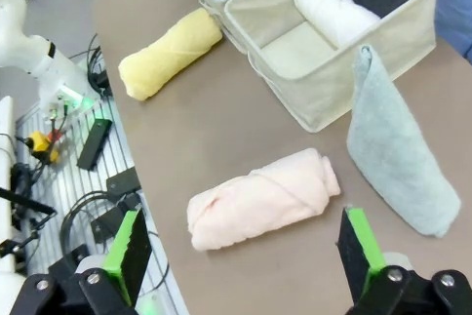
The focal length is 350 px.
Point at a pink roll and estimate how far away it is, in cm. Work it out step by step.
Location: (289, 191)
Edges: (188, 228), (333, 173)
Span in the image = √((333 − 188)² + (228 − 173)²) = 155 px
Physical span ≈ 21.3 cm
Distance from the camera = focal length × physical span ÷ span in the image = 350 × 21.3 ÷ 155 = 48.1 cm
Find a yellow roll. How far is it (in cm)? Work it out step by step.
Location: (148, 68)
Edges: (125, 85), (215, 23)
Span in the image = √((215 − 125)² + (85 − 23)²) = 109 px
Physical span ≈ 21.5 cm
Distance from the camera = focal length × physical span ÷ span in the image = 350 × 21.5 ÷ 109 = 69.0 cm
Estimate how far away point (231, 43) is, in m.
0.709
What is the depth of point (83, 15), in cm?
287.4
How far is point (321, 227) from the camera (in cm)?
47.7
